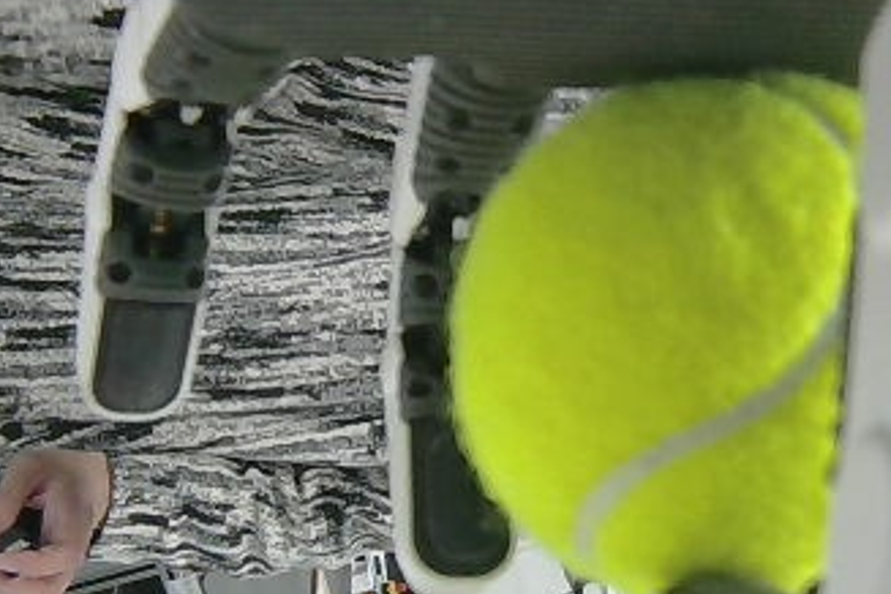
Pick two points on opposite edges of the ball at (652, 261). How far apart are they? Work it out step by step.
Actual size ≈ 4.3 cm
Opposite edges: (625, 588), (668, 84)
Apparent size = √((668 - 625)² + (588 - 84)²) = 506 px
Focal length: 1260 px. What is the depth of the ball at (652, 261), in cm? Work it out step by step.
Depth = focal length · actual size / apparent size = 1260 · 4.3 / 506 = 10.7 cm
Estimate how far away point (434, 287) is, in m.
0.191
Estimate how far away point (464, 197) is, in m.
0.185
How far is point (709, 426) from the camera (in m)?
0.103
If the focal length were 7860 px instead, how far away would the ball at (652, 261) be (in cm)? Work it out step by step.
Depth = focal length · actual size / apparent size = 7860 · 4.3 / 506 = 66.8 cm
